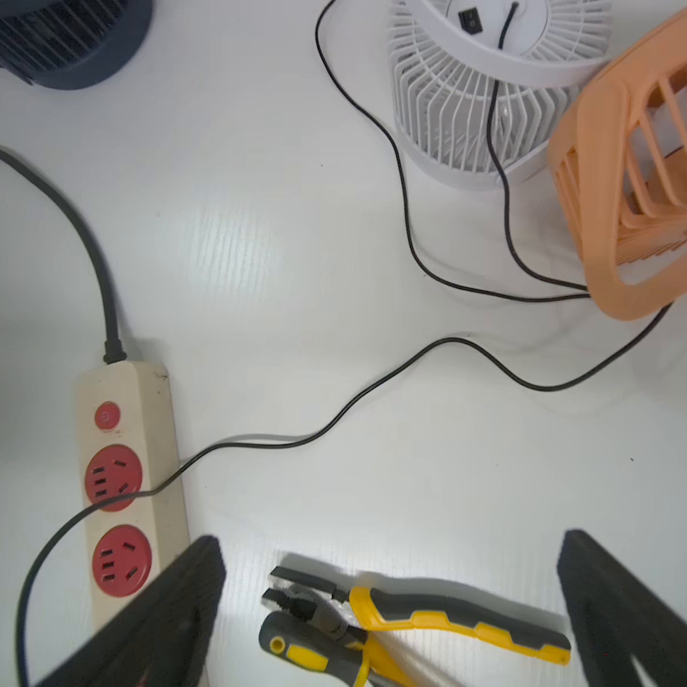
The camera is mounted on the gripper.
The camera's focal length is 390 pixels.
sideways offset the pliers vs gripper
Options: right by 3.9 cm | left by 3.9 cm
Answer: left by 3.9 cm
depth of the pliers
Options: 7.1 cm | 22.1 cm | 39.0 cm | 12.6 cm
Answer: 22.1 cm
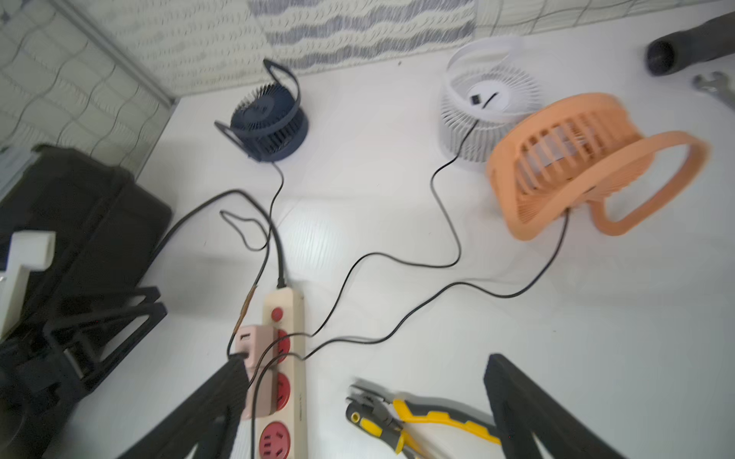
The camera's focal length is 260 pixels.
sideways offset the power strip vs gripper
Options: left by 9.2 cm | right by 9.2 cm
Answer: left by 9.2 cm
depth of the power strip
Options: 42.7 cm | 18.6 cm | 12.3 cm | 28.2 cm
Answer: 28.2 cm
